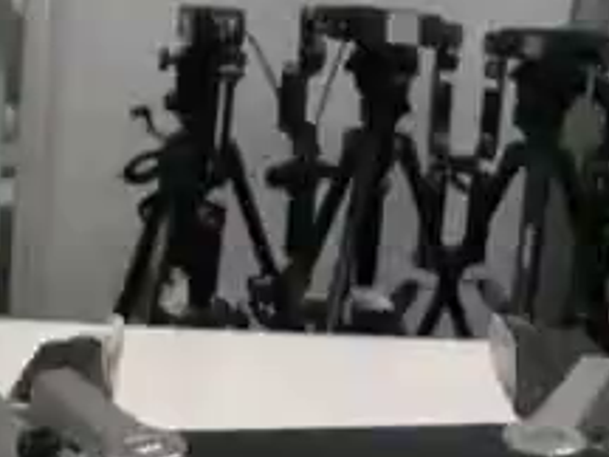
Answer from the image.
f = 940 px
**Question:** Find the real distance, not the image one, between the spot at pixel x=396, y=148 and the spot at pixel x=500, y=196. (Unit: centimeters) Leave out the unit.
**Answer:** 22

**Question:** Find the real distance, not the image one, between the spot at pixel x=291, y=297 and the spot at pixel x=370, y=122. (Unit: centimeters) Leave out the unit.
**Answer:** 27

**Question:** Find the real distance, not the image one, between the spot at pixel x=97, y=297 and the spot at pixel x=511, y=156. (Unit: centimeters) Leave out the unit.
**Answer:** 76

**Question:** For this image, determine the depth of the spot at pixel x=511, y=156. (Unit: centimeters) Leave out the unit.
**Answer:** 144

